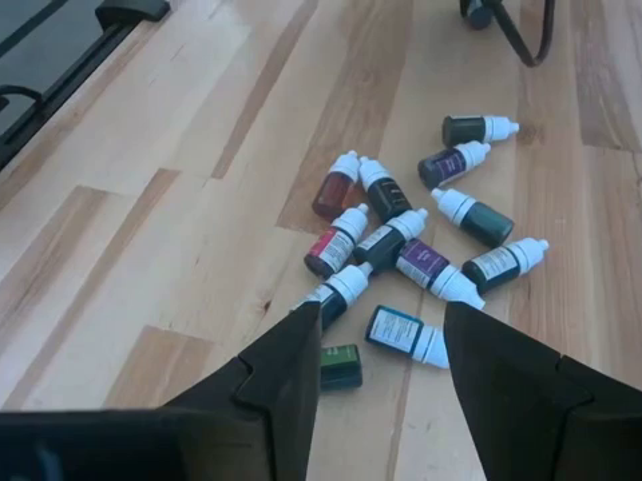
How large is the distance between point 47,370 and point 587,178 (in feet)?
1.049

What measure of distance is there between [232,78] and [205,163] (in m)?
0.089

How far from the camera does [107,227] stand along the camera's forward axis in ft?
0.844

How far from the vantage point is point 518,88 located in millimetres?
317

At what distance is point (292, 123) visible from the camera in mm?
303

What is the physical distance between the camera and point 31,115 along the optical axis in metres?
0.315

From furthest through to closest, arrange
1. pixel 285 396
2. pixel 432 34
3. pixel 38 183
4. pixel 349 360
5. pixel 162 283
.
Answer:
pixel 432 34 → pixel 38 183 → pixel 162 283 → pixel 349 360 → pixel 285 396

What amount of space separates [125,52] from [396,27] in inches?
8.86

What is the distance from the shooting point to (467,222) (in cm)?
23.4

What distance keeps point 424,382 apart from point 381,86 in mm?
219

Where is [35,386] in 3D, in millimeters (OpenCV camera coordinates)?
(-133, 68, 207)

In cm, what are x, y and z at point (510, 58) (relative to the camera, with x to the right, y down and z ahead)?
(15.1, -14.6, 33.8)

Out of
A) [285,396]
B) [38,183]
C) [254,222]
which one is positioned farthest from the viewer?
[38,183]

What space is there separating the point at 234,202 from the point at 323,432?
141 millimetres

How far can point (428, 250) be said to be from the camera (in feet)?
0.716

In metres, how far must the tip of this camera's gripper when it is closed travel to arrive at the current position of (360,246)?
0.116

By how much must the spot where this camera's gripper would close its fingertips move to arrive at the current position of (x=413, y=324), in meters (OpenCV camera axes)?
(0.027, 0.019, 0.088)

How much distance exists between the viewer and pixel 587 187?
26.1 centimetres

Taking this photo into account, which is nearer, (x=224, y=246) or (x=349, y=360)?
(x=349, y=360)

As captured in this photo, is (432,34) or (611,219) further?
(432,34)

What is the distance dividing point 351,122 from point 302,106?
38 millimetres

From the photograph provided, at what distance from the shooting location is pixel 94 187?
0.275 m

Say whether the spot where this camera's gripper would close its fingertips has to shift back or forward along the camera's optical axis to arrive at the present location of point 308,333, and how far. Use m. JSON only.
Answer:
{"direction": "back", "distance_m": 0.022}

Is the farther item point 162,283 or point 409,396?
point 162,283

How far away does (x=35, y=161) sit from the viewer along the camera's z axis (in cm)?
29.1

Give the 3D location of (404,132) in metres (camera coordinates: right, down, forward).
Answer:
(0.057, -0.073, 0.294)

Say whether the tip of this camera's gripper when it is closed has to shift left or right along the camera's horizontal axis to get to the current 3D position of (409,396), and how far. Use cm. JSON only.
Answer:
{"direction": "right", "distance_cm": 2.5}
